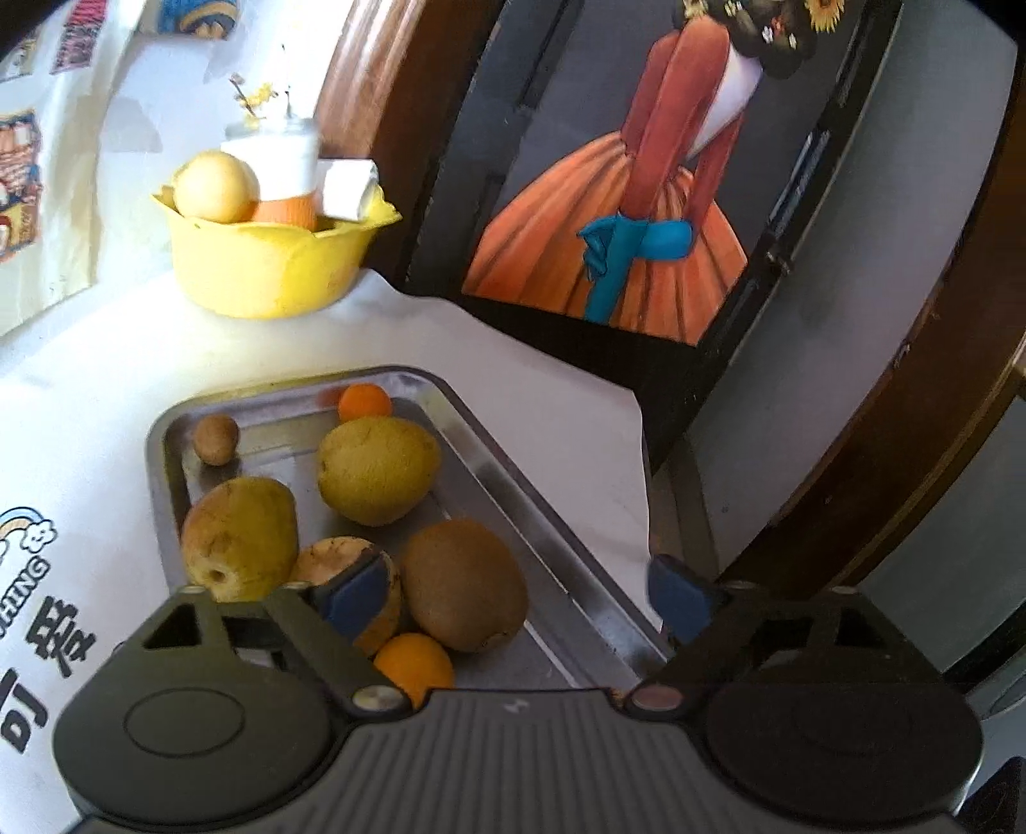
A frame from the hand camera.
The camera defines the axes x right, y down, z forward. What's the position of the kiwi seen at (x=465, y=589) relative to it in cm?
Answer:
(-2.0, 5.6, 18.1)
